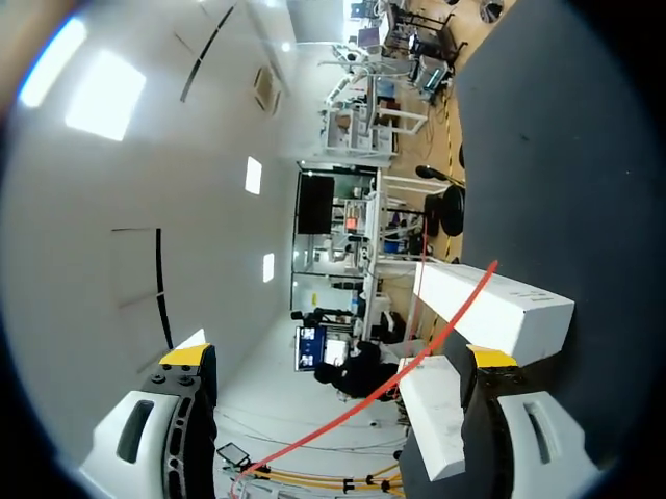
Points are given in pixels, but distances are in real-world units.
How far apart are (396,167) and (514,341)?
443.4 cm

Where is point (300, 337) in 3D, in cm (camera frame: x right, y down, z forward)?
(-44.7, 96.0, 238.7)

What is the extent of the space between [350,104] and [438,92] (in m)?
1.132

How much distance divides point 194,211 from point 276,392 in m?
2.753

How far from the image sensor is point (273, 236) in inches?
193.11

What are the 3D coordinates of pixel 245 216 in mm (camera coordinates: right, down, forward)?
(-1542, -618, 3345)

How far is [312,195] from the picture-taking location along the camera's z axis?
2.142 m

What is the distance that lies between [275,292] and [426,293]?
5.403 m

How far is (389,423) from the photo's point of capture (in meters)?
2.179

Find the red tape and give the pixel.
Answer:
(454, 319)

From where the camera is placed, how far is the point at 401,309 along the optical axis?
333.0 cm

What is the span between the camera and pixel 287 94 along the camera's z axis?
13.352 ft

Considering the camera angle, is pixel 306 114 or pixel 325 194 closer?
pixel 325 194

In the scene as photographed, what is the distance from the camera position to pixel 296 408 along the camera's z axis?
2.473 metres

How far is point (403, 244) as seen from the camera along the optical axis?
10.172 feet

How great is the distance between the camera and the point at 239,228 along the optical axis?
3.212 meters

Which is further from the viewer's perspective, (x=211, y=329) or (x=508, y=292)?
(x=211, y=329)

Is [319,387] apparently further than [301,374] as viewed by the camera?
No
